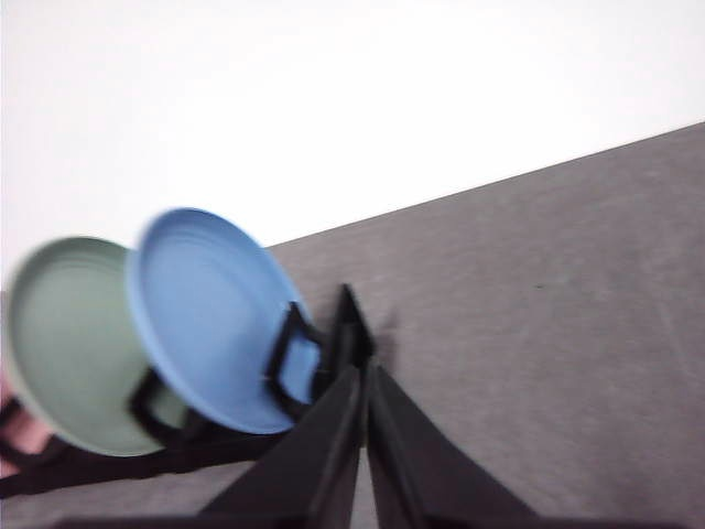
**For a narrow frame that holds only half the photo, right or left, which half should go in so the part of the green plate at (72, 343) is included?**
Left.

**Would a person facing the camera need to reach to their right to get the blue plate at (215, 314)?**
Yes.

